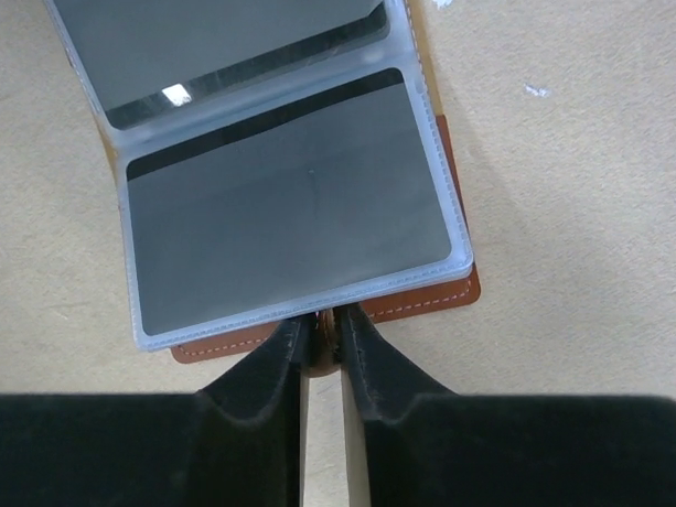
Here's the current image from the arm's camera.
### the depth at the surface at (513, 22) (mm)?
Around 132 millimetres.

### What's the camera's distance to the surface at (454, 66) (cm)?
About 13.7 centimetres.

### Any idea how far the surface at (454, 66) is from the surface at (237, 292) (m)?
Just about 0.088 metres.

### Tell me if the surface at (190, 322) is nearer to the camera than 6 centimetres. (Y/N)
N

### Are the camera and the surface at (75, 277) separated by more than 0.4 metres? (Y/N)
N

